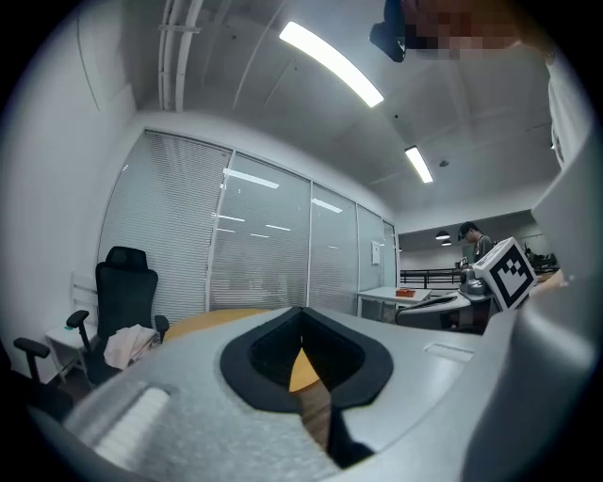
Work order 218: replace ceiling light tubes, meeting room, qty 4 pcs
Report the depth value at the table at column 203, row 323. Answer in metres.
0.73 metres
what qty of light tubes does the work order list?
4 pcs
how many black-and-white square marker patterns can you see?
There is one marker pattern in view.
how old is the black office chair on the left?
Can't tell the chair's age from a photo.
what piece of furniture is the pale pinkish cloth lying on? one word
Chair
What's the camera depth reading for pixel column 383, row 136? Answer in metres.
2.17 metres
